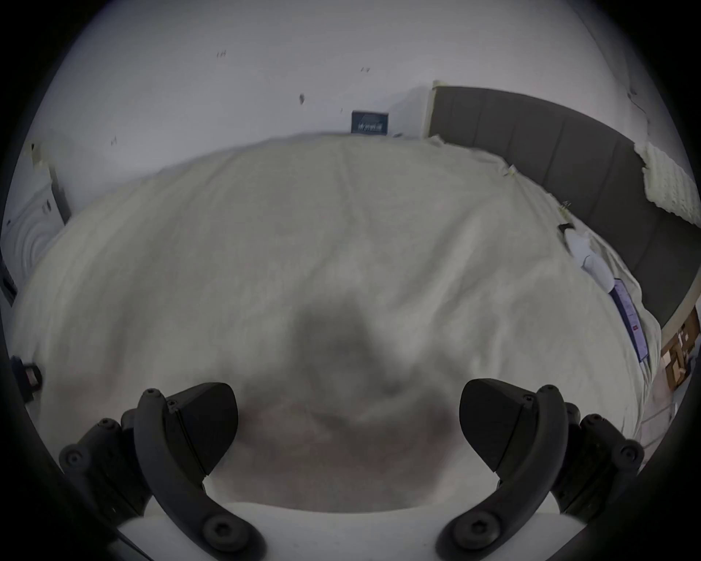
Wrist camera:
Give the depth of the spot at pixel 368,354 relative to the camera. Tell me briefly.
Somewhere near 4 inches.
Give the depth of the spot at pixel 305,294 relative to the camera. Tell me briefly.
Somewhere near 5 inches.
Give the depth of the spot at pixel 393,306 relative to the camera. Tell me briefly.
Somewhere near 5 inches.
Give the depth of the spot at pixel 459,386 relative to the camera. Tell me briefly.
Somewhere near 4 inches.
Give the depth of the spot at pixel 370,403 relative to the camera. Tell me briefly.
Somewhere near 3 inches.
Give the depth of the spot at pixel 429,175 relative to the camera. Tell me briefly.
Somewhere near 12 inches.
distance camera the spot at pixel 351,444
Tell me briefly.
Approximately 3 inches.
